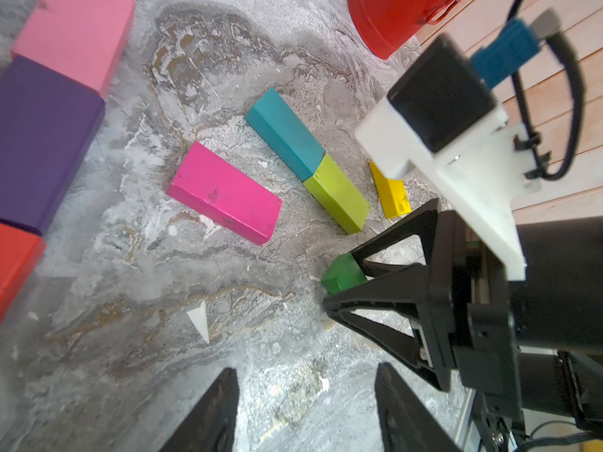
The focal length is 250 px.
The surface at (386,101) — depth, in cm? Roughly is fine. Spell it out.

Ten centimetres

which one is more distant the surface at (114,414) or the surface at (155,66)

The surface at (155,66)

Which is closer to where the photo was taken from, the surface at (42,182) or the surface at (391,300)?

The surface at (42,182)

